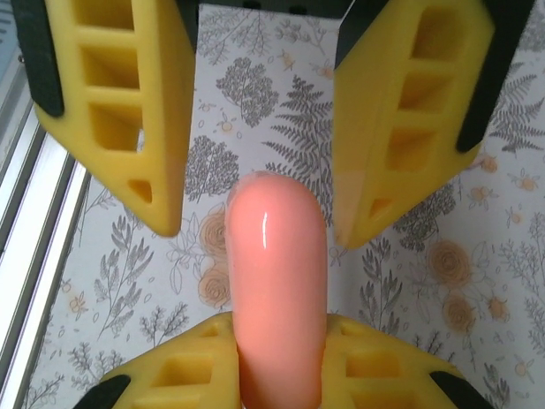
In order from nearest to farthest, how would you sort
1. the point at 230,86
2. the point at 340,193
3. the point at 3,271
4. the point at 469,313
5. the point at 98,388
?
1. the point at 98,388
2. the point at 340,193
3. the point at 3,271
4. the point at 469,313
5. the point at 230,86

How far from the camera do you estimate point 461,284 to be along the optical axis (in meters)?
0.29

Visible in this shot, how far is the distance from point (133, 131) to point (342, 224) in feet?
0.19

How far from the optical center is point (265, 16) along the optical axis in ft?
1.17

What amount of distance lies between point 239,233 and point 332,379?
3.4 cm

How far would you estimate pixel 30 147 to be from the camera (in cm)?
27.7

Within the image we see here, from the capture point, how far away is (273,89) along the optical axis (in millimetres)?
329

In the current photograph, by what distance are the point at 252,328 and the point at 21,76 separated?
33.6 centimetres

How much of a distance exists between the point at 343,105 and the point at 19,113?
0.30 metres

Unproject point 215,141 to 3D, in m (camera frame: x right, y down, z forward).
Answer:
(-0.050, -0.055, 0.303)

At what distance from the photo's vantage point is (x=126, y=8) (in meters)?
0.07

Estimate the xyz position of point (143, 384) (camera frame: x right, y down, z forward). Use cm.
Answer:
(-2.4, 3.3, 6.3)

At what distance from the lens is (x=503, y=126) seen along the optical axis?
0.36 metres

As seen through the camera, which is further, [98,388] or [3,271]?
[3,271]

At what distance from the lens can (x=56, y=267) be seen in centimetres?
25.2

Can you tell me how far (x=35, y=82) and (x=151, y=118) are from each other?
23 millimetres

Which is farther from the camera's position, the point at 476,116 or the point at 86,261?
the point at 86,261

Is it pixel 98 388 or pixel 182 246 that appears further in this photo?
pixel 182 246

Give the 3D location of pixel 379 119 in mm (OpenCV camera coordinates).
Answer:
(23, -18, 74)

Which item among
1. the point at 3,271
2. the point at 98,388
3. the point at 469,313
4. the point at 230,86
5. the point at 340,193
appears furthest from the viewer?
the point at 230,86

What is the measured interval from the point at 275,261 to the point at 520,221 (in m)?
0.34

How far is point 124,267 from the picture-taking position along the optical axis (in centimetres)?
25.9

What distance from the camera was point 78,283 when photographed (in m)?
0.25
